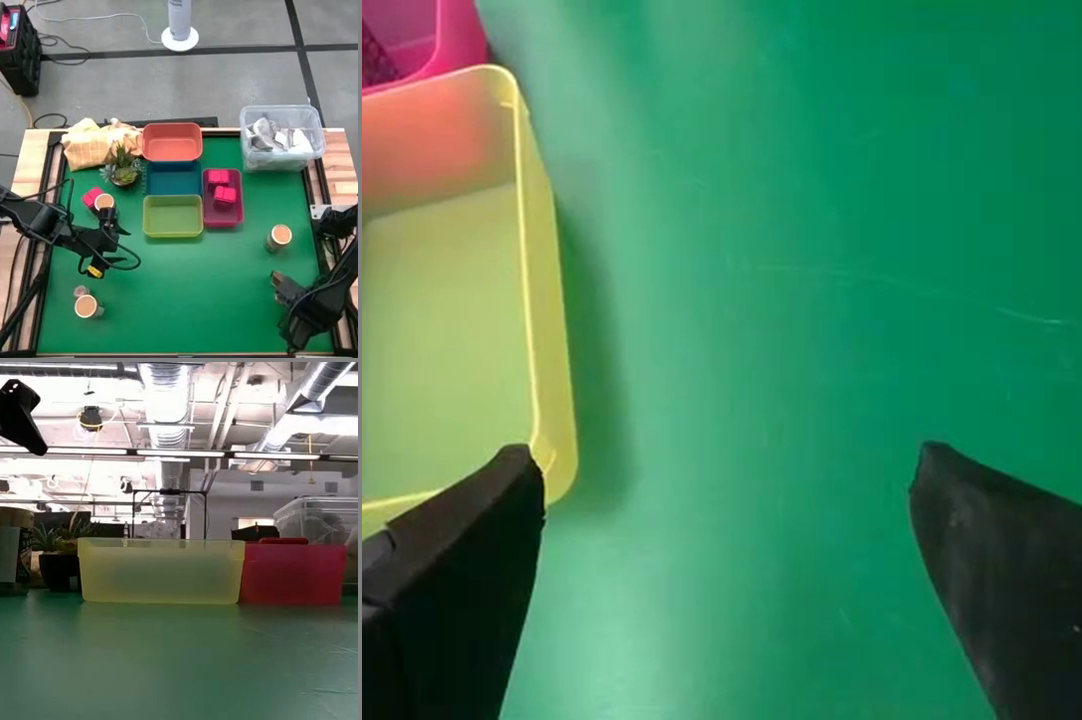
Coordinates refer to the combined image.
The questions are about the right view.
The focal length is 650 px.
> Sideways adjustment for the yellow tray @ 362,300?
Left 6.7 inches.
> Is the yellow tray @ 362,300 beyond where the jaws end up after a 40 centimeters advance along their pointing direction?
No.
